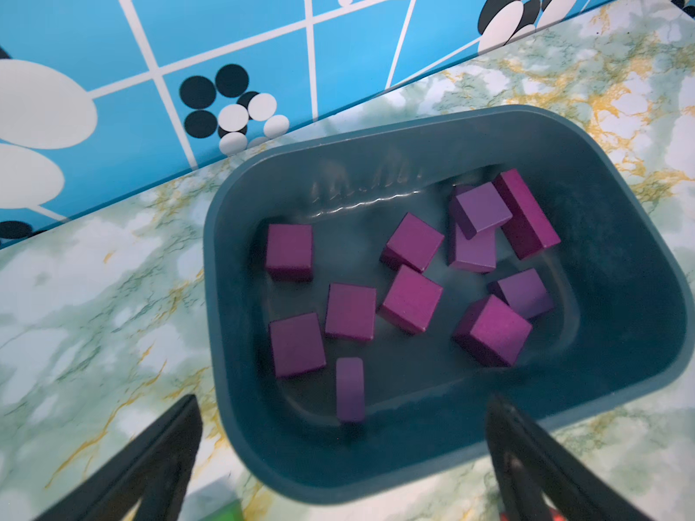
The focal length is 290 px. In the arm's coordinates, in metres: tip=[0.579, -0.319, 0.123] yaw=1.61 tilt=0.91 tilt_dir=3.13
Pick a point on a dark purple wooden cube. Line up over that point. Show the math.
Dark purple wooden cube: at (289, 248)
Spot straight below the gripper: (328, 399)
Offset right in the image ≈ -0.026 m
Offset up in the image ≈ 0.082 m
Image right, in the arm's axes = (cos(yaw), sin(yaw)) = (cos(1.61), sin(1.61)) = (-0.039, 0.999)
Image up, in the arm's axes = (-sin(yaw), cos(yaw)) = (-0.999, -0.039)
Move = offset right × image right + offset up × image up = -0.026 × (-0.039, 0.999) + 0.082 × (-0.999, -0.039) = (-0.081, -0.029) m
New position = tip + move = (0.579, -0.319) + (-0.081, -0.029) = (0.498, -0.348) m
Length of the move = √((-0.081)² + (-0.029)²) = 0.086 m
Lined up to begin with (within 0.02 m)? 0.086 ≥ 0.02, so no
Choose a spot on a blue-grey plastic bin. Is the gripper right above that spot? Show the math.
Blue-grey plastic bin: at (611, 346)
Spot straight below the gripper: (328, 399)
Offset right in the image ≈ 0.167 m
Offset up in the image ≈ 0.025 m
Image right, in the arm's axes = (cos(yaw), sin(yaw)) = (cos(1.61), sin(1.61)) = (-0.039, 0.999)
Image up, in the arm's axes = (-sin(yaw), cos(yaw)) = (-0.999, -0.039)
Move = offset right × image right + offset up × image up = 0.167 × (-0.039, 0.999) + 0.025 × (-0.999, -0.039) = (-0.031, 0.166) m
New position = tip + move = (0.579, -0.319) + (-0.031, 0.166) = (0.548, -0.153) m
Length of the move = √((-0.031)² + 0.166²) = 0.169 m
Lined up (within 0.02 m)? 0.169 ≥ 0.02, so no
